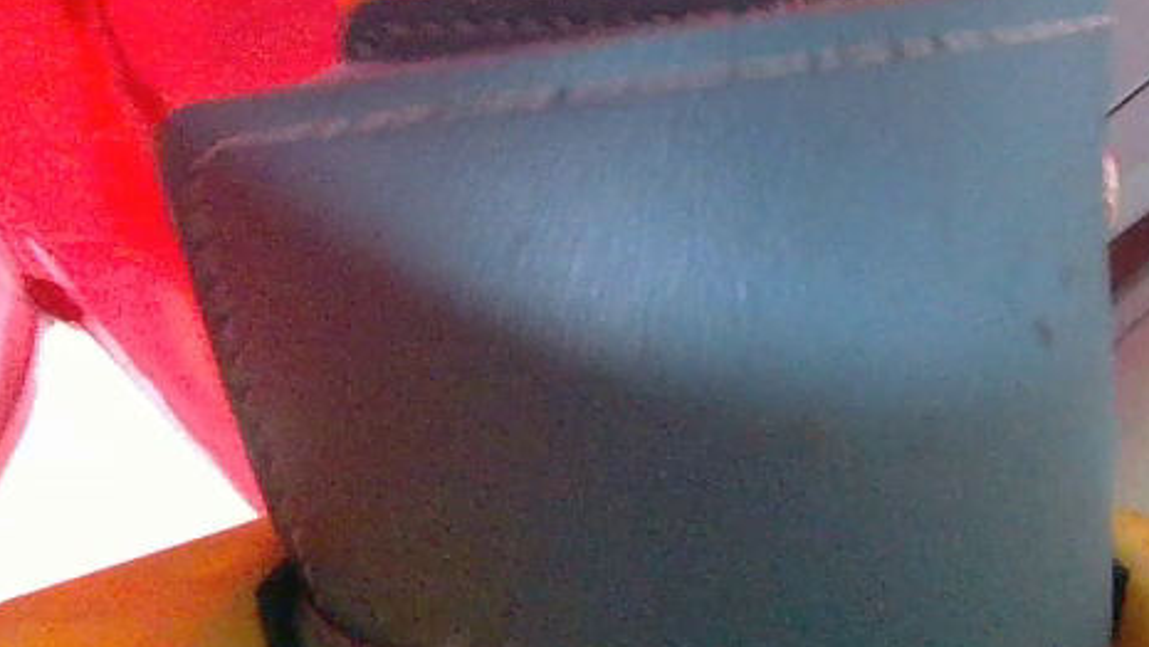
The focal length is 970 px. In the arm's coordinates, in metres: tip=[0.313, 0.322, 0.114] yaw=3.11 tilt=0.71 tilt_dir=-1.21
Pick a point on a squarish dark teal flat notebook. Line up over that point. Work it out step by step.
Squarish dark teal flat notebook: pixel (668, 334)
Going straight down, the gripper lands at: (686, 549)
Offset right in the image ~ 0.011 m
Offset up in the image ~ 0.019 m
Image right, in the arm's axes = (cos(yaw), sin(yaw)) = (cos(3.11), sin(3.11)) = (-1.000, 0.032)
Image up, in the arm's axes = (-sin(yaw), cos(yaw)) = (-0.032, -1.000)
Move = offset right * image right + offset up * image up = 0.011 * (-1.000, 0.032) + 0.019 * (-0.032, -1.000) = (-0.012, -0.019) m
New position = tip + move = (0.313, 0.322) + (-0.012, -0.019) = (0.301, 0.303) m
Length of the move = sqrt((-0.012)**2 + (-0.019)**2) = 0.022 m
Lined up before moving (within 0.02 m)? 0.022 >= 0.02, so no
